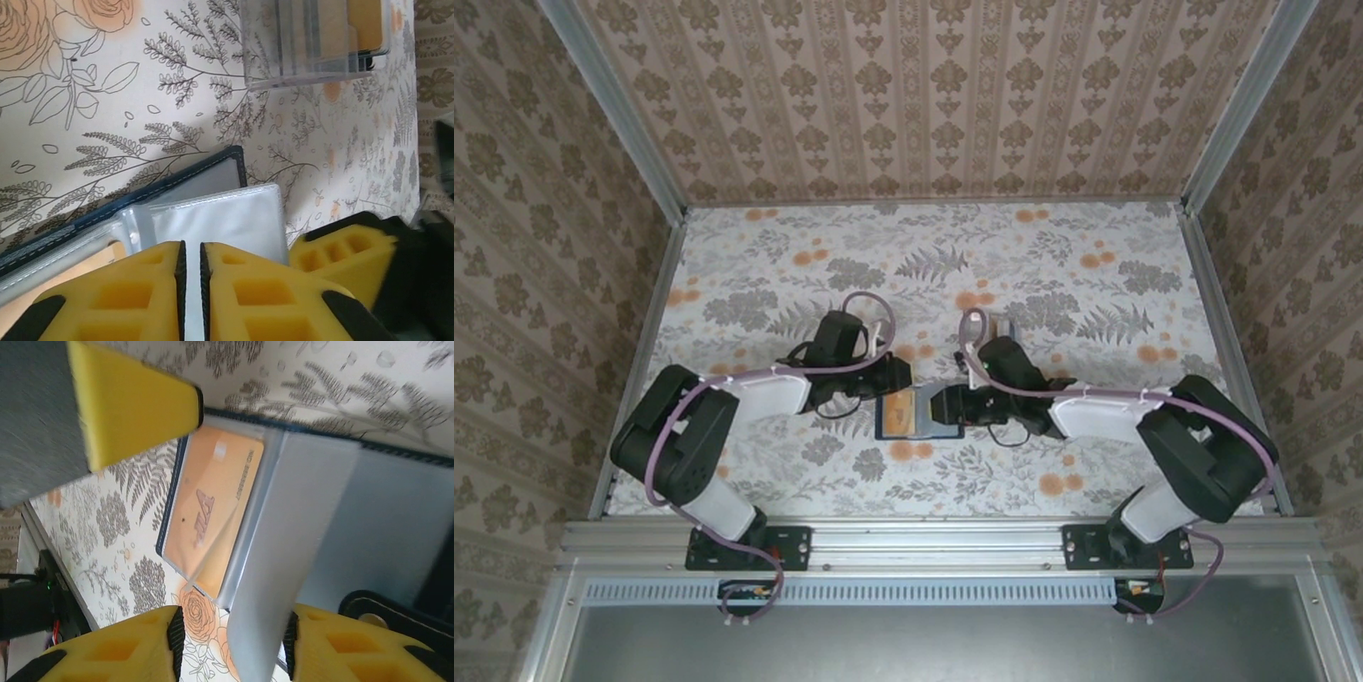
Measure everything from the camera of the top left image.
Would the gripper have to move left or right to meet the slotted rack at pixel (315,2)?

Right.

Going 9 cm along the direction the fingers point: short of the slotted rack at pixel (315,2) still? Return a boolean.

True

